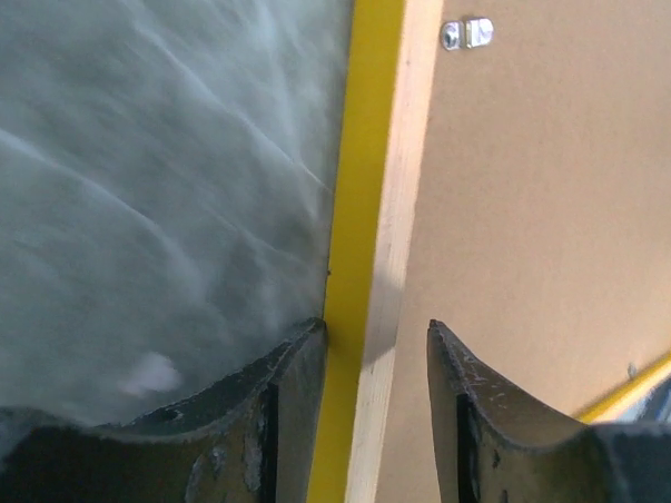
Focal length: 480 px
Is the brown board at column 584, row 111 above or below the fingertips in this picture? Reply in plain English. In the picture, the brown board at column 584, row 111 is above the fingertips.
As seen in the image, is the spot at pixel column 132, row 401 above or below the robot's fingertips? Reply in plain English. In the image, the spot at pixel column 132, row 401 is below the robot's fingertips.
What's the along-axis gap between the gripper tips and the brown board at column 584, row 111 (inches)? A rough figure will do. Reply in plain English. Ignoring sideways offset, the brown board at column 584, row 111 is ahead of the fingertips along the approach axis by 5 in.
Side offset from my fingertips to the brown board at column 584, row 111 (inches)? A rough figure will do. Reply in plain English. The lateral move that lines the hand up with the brown board at column 584, row 111 is 4 in to the right.
